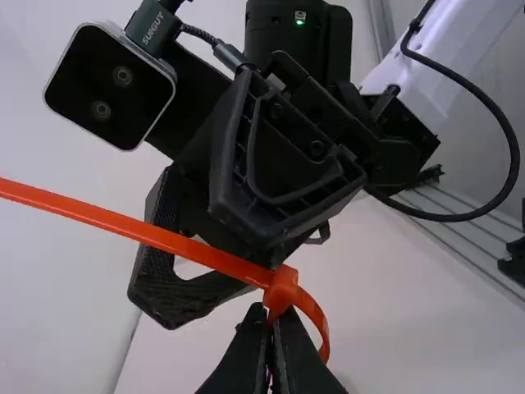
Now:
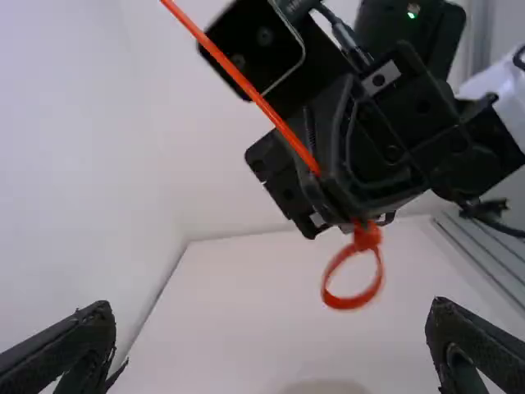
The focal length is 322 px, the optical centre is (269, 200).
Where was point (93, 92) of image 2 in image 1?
[13, 146]
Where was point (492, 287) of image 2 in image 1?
[442, 249]
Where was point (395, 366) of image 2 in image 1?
[370, 346]
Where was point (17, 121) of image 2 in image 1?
out of view
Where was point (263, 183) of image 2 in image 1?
moved
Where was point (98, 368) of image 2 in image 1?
on the gripper
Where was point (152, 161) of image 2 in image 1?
[96, 202]
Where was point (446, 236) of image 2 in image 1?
[396, 211]
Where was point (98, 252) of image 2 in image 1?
[54, 309]
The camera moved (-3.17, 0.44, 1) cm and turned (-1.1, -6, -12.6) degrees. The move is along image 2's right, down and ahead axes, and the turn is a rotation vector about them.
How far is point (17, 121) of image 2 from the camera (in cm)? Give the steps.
In image 1: out of view, so can't triangulate
Depth: about 42.4 cm
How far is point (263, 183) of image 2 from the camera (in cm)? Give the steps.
In image 1: it moved, so can't triangulate
Depth: about 18.0 cm
